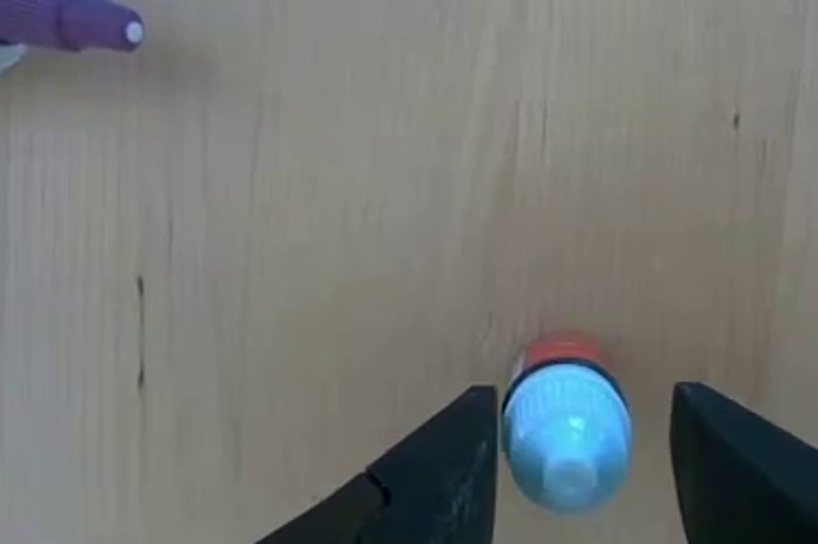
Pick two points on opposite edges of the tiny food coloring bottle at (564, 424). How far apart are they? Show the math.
Physical size ~ 1.7 cm
Endpoints: (503, 424), (632, 424)
Apparent size = 632 - 503 = 129 px
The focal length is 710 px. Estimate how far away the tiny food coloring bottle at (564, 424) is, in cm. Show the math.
Distance = focal length * physical size / apparent size = 710 * 1.7 / 129 = 9.4 cm
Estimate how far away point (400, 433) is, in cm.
12.8
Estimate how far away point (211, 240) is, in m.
0.128
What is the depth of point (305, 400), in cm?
12.8
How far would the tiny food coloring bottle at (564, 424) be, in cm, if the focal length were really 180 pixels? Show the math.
Distance = focal length * physical size / apparent size = 180 * 1.7 / 129 = 2.4 cm
